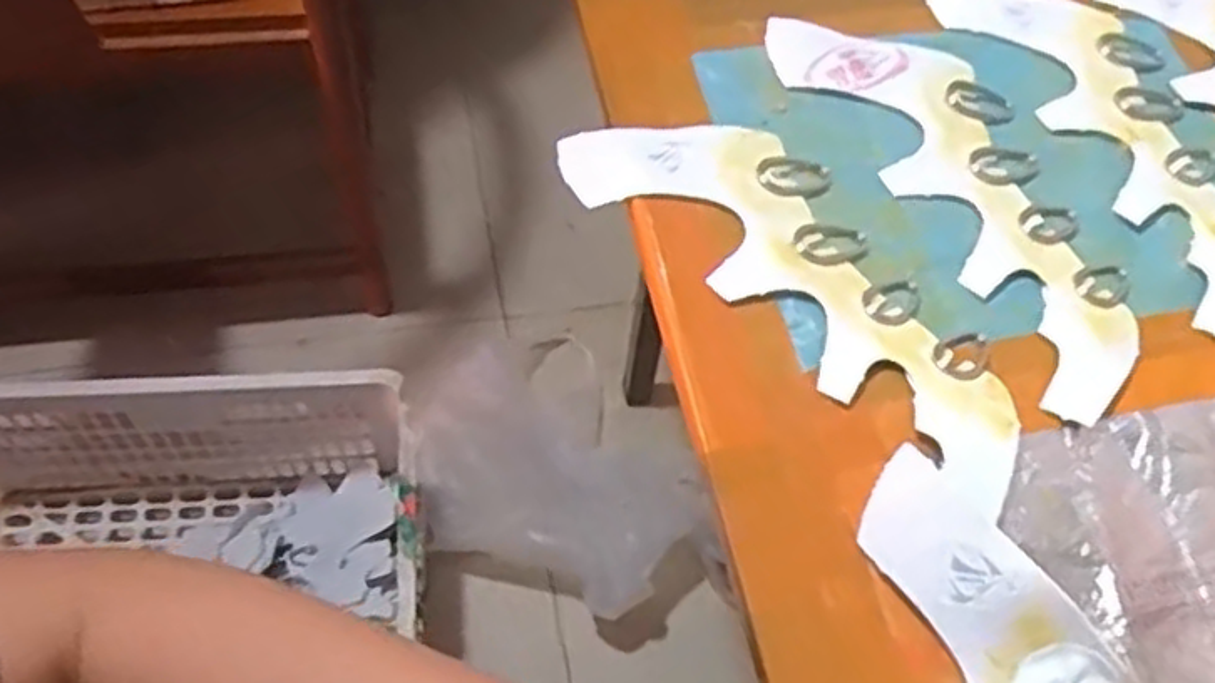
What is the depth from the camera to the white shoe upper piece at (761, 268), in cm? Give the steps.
Opposite edges: (558, 140), (1005, 492)
Actual span across the line of sight ≈ 23.1 cm
Span in the image = √((1005 − 558)² + (492 − 140)²) = 569 px
Focal length ≈ 1030 px
Distance from the camera = focal length × actual span ÷ span in the image = 1030 × 23.1 ÷ 569 = 41.8 cm
